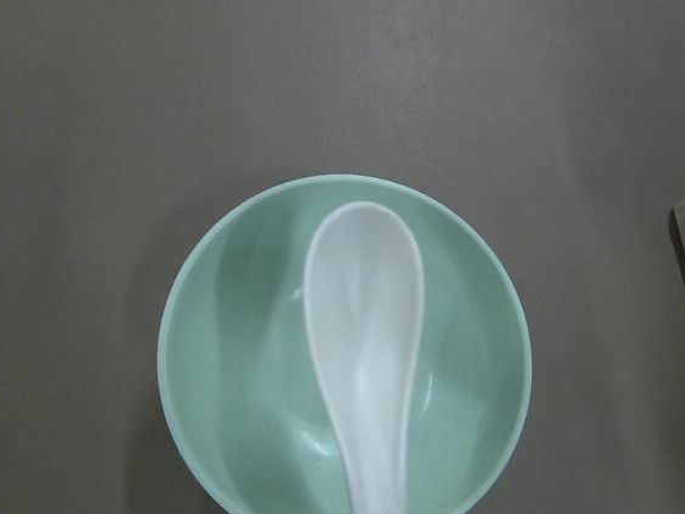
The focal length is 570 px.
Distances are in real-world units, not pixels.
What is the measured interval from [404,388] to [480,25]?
24.3cm

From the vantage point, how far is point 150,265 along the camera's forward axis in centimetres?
25.6

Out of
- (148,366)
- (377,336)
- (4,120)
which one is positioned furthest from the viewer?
(4,120)

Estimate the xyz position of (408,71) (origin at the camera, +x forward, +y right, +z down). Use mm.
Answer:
(305, 35, -99)

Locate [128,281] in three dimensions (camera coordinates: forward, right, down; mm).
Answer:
(253, -95, 11)

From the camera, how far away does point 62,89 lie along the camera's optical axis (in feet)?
0.90

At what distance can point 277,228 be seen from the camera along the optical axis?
22.7cm

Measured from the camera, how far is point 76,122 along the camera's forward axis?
0.888ft

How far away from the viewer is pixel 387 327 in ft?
0.54

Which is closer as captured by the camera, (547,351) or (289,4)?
(547,351)

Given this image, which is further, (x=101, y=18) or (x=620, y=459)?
(x=101, y=18)

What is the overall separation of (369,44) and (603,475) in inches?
9.59

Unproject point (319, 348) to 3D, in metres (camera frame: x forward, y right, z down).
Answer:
(0.157, -0.006, 0.025)

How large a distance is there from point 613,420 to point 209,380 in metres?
0.19

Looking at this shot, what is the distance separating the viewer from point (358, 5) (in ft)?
1.03

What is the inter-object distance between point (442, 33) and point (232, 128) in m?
0.13

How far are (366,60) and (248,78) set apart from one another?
0.06m

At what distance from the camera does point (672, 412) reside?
0.890 ft

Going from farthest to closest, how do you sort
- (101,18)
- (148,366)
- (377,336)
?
(101,18), (148,366), (377,336)

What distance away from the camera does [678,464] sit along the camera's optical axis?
0.866 ft

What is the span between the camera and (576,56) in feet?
1.07

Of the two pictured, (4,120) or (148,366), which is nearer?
(148,366)

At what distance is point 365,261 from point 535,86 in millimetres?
199
